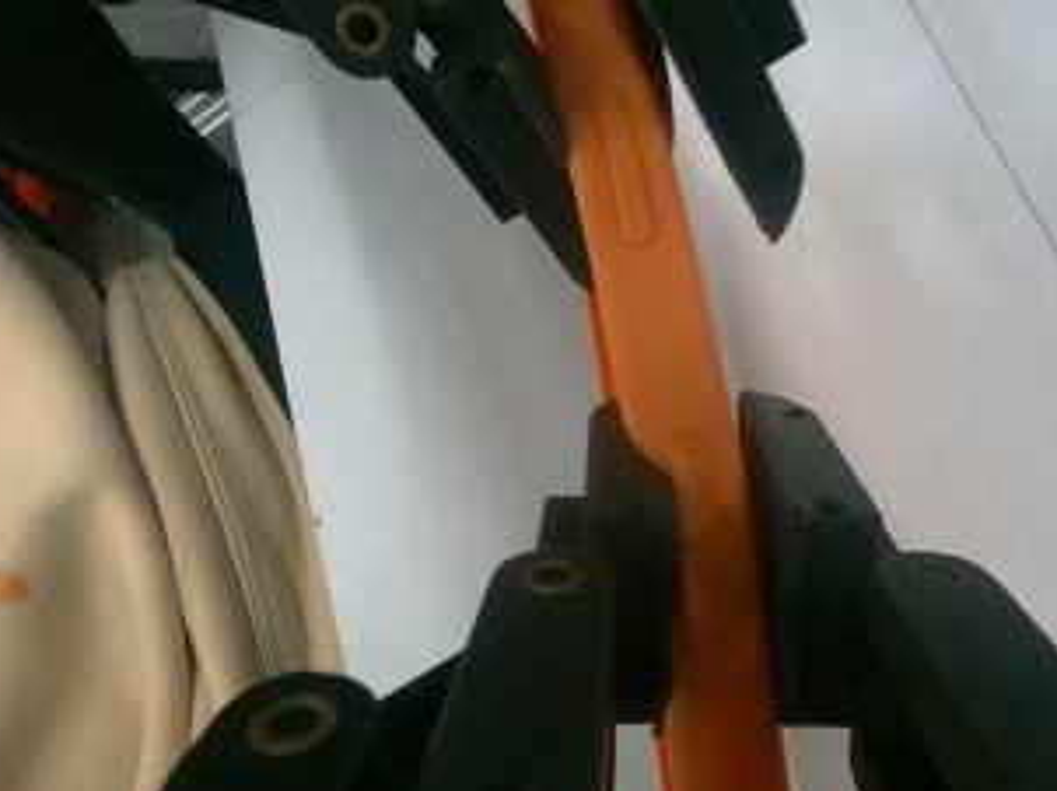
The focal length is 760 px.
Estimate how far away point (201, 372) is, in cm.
33.6
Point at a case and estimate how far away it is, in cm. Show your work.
Position in the image: (673, 351)
Endpoints: (623, 426), (733, 407)
Apparent size = √((733 − 623)² + (426 − 407)²) = 112 px
True size ≈ 1.2 cm
Depth = focal length × true size ÷ apparent size = 760 × 1.2 ÷ 112 = 8.1 cm
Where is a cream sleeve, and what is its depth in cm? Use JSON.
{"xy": [29, 526], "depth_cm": 25.9}
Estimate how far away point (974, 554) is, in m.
0.155
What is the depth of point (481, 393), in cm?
20.6
